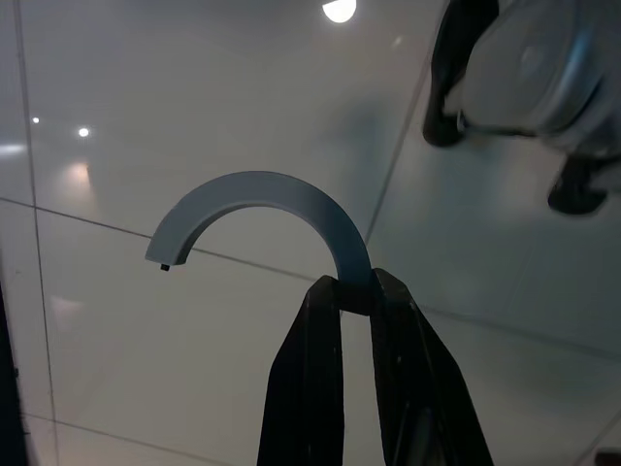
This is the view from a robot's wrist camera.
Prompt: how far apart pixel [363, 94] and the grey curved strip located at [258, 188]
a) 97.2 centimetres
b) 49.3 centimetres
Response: b

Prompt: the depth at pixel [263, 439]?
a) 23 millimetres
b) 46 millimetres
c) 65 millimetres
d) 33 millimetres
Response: c

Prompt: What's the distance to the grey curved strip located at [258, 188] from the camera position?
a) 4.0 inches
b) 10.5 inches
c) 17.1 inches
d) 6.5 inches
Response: a

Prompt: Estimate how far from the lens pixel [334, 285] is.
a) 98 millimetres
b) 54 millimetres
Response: a

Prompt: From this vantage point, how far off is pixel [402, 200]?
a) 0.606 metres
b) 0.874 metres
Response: a

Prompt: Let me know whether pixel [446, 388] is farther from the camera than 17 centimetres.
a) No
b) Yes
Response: a

